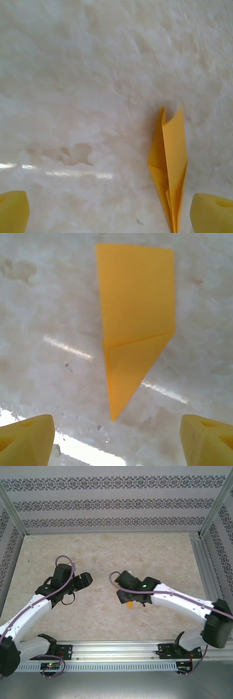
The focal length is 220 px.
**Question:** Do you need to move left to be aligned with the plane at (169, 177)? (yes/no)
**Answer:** No

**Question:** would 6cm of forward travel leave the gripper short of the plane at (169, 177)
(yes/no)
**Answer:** Yes

